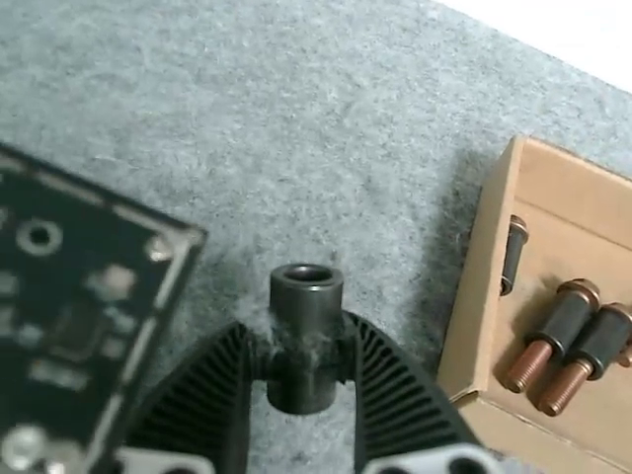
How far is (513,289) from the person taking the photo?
0.228 meters

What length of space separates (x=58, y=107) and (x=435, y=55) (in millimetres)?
259

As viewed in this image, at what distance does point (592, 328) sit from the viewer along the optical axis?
0.686ft

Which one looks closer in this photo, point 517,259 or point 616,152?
point 517,259

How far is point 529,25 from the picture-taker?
0.381 m

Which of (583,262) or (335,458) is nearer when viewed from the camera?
(335,458)

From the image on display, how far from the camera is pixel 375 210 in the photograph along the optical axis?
23.9 cm

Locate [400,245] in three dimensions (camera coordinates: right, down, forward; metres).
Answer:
(0.037, 0.004, 0.229)

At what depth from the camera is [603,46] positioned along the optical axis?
0.369 m

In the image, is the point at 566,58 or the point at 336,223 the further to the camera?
the point at 566,58

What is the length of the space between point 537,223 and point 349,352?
0.190m

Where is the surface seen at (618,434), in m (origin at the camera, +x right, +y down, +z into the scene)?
(0.127, 0.087, 0.194)

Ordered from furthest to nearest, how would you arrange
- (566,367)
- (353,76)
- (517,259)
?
1. (353,76)
2. (517,259)
3. (566,367)

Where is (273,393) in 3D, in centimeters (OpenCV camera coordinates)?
(-1.4, 4.1, 11.6)

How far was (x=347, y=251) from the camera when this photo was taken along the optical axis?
0.219 m

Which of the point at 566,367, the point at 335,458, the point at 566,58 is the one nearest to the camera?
the point at 335,458

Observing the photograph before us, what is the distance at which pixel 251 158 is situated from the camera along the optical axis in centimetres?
24.0

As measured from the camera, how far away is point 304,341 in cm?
11.1

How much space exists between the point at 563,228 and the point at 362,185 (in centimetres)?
12.3

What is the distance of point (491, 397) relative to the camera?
191 millimetres

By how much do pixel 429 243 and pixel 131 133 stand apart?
16.5 centimetres

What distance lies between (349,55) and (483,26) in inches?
5.93

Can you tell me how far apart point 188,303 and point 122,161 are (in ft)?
0.279
